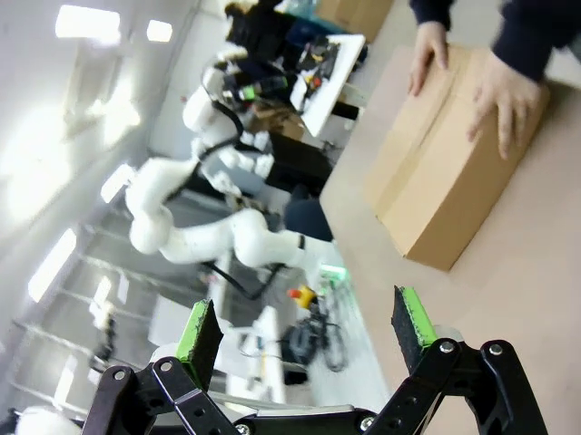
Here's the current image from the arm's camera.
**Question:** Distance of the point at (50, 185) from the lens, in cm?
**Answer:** 257.2 centimetres

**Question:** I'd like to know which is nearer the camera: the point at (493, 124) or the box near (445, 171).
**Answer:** The point at (493, 124)

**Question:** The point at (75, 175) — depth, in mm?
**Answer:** 3115 millimetres

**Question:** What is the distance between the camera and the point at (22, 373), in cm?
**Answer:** 224.1 centimetres

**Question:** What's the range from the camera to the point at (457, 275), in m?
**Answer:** 0.493 metres

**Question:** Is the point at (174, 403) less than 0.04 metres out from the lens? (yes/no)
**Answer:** No

